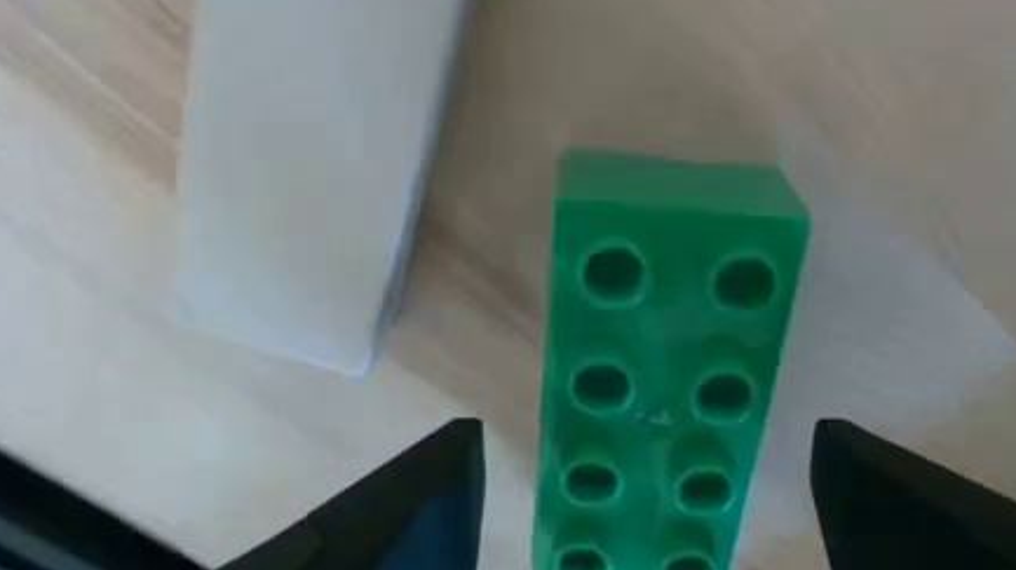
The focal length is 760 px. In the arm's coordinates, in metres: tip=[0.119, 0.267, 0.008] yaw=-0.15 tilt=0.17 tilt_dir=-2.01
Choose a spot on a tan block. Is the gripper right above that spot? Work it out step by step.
Tan block: at (320, 155)
Going straight down, the gripper lands at: (659, 443)
Offset right in the picture ≈ -0.044 m
Offset up in the picture ≈ 0.041 m
Picture right, in the arm's axes = (cos(yaw), sin(yaw)) = (cos(-0.15), sin(-0.15)) = (0.989, -0.149)
Picture up, in the arm's axes = (-sin(yaw), cos(yaw)) = (0.149, 0.989)
Move = offset right × picture right + offset up × picture up = -0.044 × (0.989, -0.149) + 0.041 × (0.149, 0.989) = (-0.037, 0.047) m
Target = tip + move = (0.119, 0.267) + (-0.037, 0.047) = (0.082, 0.314) m
Distance to move = √((-0.037)² + 0.047²) = 0.060 m
Lined up (within 0.02 m)? 0.060 ≥ 0.02, so no
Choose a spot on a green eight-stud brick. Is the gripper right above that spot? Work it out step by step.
Green eight-stud brick: at (672, 404)
Going straight down, the gripper lands at: (659, 443)
Offset right in the picture ≈ 0.000 m
Offset up in the picture ≈ 0.010 m
Picture right, in the arm's axes = (cos(yaw), sin(yaw)) = (cos(-0.15), sin(-0.15)) = (0.989, -0.149)
Picture up, in the arm's axes = (-sin(yaw), cos(yaw)) = (0.149, 0.989)
Move = offset right × picture right + offset up × picture up = 0.000 × (0.989, -0.149) + 0.010 × (0.149, 0.989) = (0.001, 0.010) m
Target = tip + move = (0.119, 0.267) + (0.001, 0.010) = (0.120, 0.277) m
Distance to move = √(0.001² + 0.010²) = 0.010 m
Lined up (within 0.02 m)? 0.010 < 0.02, so yes
